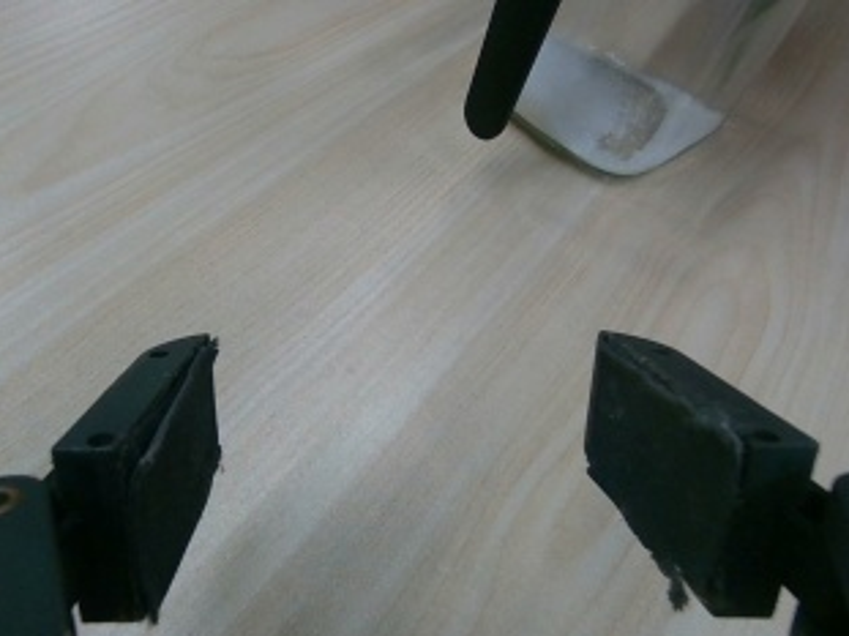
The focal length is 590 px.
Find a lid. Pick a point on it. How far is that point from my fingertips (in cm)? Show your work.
Where the fingertips would meet: at (408, 367), depth ≈ 11.4 cm
Lid: at (511, 64), depth ≈ 16.1 cm
Ahead = object depth − fingertip depth = 16.1 − 11.4 = 4.7 cm
Right of the fingertips ≈ 3.2 cm
Down from the fingertips ≈ -8.0 cm
Total distance = √(ahead² + right² + down²) = √(4.7² + 3.2² + (-8.0)²) = 9.8 cm
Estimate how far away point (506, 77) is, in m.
0.17
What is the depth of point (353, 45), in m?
0.24
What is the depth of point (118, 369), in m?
0.15
